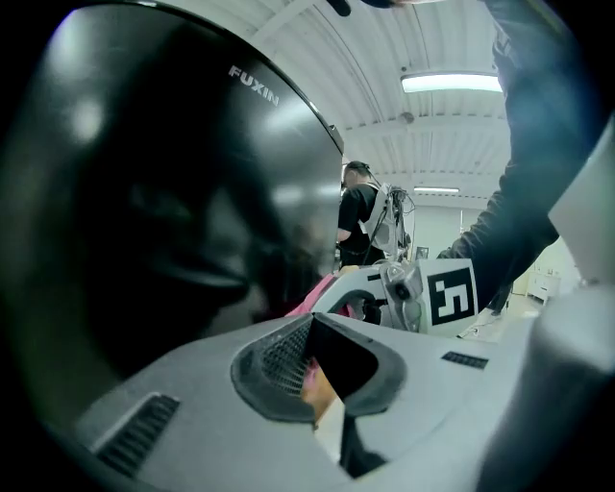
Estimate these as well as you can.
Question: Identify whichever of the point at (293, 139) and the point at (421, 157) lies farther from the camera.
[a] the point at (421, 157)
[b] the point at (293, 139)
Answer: [a]

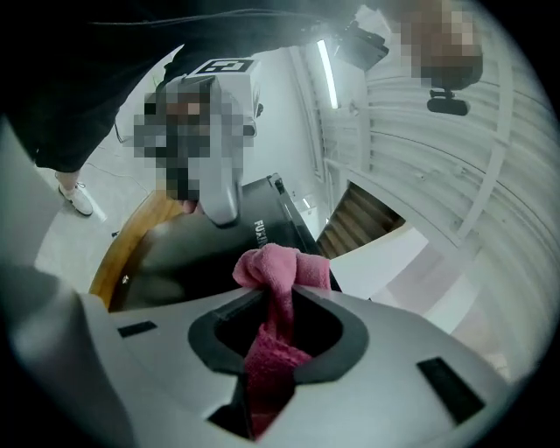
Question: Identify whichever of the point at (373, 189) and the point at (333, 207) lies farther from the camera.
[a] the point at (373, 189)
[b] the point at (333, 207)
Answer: [b]

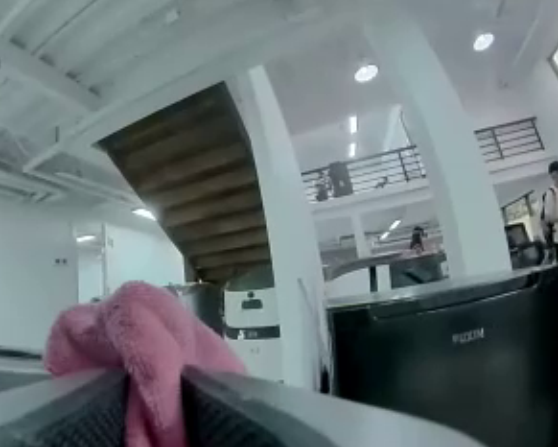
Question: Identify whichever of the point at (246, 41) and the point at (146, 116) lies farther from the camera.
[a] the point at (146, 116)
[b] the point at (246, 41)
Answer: [a]

